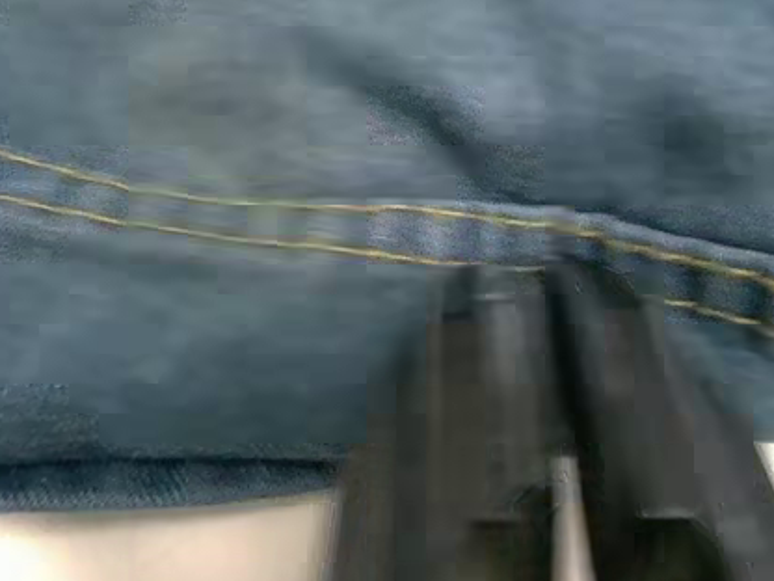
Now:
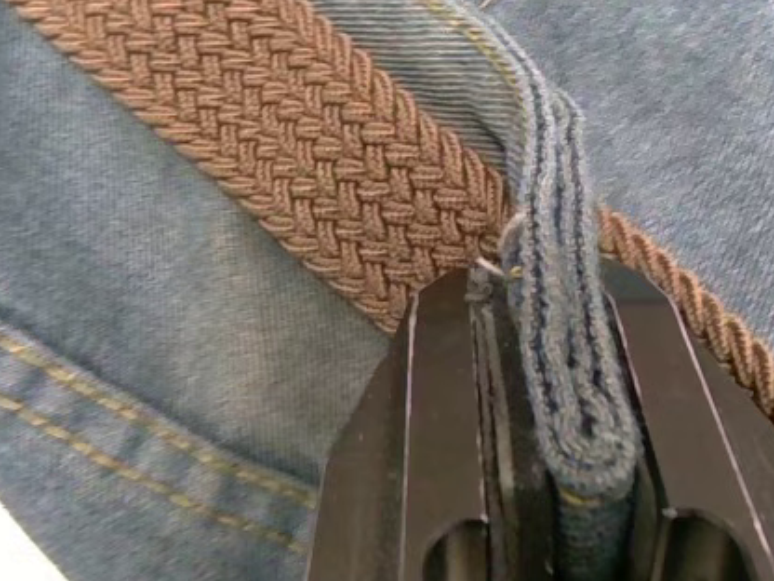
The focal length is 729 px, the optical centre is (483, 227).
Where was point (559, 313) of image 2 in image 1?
moved
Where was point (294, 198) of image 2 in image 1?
out of view
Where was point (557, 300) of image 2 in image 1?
moved
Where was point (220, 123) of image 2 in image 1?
out of view
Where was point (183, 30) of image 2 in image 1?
out of view
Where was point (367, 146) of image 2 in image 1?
out of view
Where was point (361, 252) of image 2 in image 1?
out of view
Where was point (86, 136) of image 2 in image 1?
out of view
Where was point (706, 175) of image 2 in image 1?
out of view
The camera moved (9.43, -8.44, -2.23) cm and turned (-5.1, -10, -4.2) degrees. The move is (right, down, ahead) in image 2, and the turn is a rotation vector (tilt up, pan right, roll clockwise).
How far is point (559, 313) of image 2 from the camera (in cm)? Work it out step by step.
In image 1: it moved, so can't triangulate
Depth ~ 7.0 cm
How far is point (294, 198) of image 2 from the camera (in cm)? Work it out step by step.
In image 1: out of view, so can't triangulate
Depth ~ 10.1 cm
